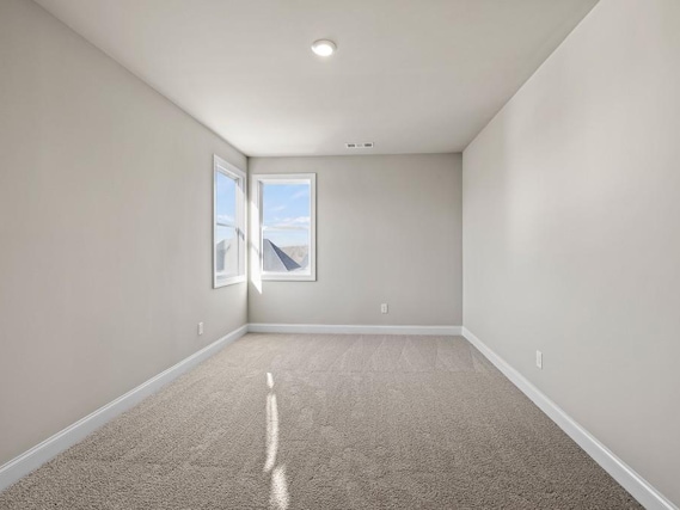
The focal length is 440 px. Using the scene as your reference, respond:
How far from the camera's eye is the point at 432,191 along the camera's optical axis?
5.74m

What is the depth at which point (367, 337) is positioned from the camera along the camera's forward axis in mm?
5551

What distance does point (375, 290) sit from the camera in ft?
19.0

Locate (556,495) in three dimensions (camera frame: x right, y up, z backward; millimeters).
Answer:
(968, -1077, -1989)

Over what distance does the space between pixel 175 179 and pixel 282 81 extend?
4.25ft

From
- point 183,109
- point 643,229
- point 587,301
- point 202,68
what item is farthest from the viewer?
point 183,109

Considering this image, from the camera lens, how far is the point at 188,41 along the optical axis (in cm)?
259

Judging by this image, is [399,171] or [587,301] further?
[399,171]

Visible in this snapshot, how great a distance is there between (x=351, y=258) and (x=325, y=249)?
1.23 ft

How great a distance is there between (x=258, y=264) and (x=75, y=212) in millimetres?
3433

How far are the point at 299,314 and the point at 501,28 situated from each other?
421 cm

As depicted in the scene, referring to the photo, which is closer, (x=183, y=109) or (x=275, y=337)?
(x=183, y=109)

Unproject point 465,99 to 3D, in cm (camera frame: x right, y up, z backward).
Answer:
(106, 131, -371)

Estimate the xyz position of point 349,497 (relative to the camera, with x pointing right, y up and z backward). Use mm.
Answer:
(41, -1081, -1945)

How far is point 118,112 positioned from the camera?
9.52ft

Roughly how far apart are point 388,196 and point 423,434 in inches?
143

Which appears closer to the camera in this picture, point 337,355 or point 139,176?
point 139,176

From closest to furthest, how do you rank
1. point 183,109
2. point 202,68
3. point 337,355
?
point 202,68 < point 183,109 < point 337,355

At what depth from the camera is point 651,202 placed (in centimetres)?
187

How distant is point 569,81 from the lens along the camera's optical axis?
8.59ft

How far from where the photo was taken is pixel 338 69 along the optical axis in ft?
9.96

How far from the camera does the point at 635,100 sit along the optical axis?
1.98m

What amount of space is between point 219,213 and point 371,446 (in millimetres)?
3344
